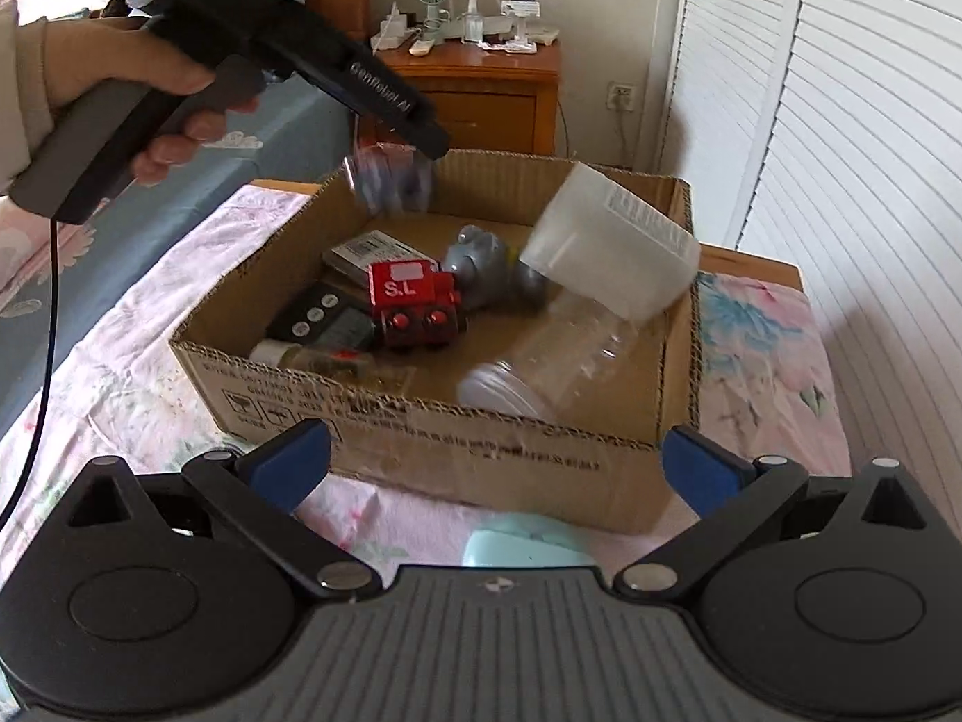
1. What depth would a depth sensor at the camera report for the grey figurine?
30.7 centimeters.
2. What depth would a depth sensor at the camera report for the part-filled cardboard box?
19.5 centimeters.
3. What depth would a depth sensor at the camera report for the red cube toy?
28.5 centimeters.
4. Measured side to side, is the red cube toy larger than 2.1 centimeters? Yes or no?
Yes.
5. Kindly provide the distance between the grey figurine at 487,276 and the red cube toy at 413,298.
4.8 centimeters.
